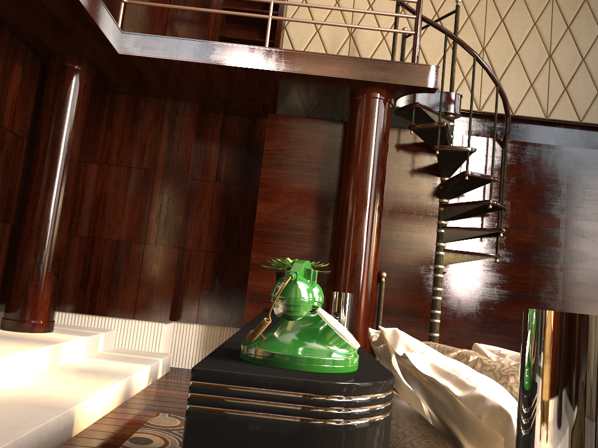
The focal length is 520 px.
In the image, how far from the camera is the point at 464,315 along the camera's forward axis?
3.83 m

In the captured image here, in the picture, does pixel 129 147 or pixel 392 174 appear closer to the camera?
pixel 392 174

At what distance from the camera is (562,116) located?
4607mm

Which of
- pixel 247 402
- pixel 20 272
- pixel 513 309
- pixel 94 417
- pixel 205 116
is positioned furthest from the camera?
pixel 205 116

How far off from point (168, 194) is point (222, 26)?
157cm

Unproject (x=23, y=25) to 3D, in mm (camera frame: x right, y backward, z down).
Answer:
(-1734, -3261, -1248)

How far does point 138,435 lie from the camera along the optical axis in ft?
7.85

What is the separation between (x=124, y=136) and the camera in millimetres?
4273

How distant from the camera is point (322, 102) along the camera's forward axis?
4.02 meters

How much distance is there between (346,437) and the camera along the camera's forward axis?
21.6 inches

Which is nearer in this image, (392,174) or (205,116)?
(392,174)

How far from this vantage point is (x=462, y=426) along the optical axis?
842mm

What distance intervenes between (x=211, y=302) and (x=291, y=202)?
3.79ft

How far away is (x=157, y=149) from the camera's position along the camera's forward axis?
4265 millimetres

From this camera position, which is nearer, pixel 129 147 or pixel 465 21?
pixel 129 147

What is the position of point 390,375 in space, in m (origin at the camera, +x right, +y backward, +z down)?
(0.11, -0.64, 0.19)

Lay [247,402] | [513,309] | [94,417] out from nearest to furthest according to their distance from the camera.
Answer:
[247,402] < [94,417] < [513,309]

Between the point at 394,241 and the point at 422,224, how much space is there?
25 cm

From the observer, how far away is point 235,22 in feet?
15.4

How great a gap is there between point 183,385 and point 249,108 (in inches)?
88.8

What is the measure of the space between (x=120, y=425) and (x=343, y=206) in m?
1.94

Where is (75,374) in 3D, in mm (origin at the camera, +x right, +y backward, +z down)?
(-1268, -2940, 854)

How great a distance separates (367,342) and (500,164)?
1734 millimetres
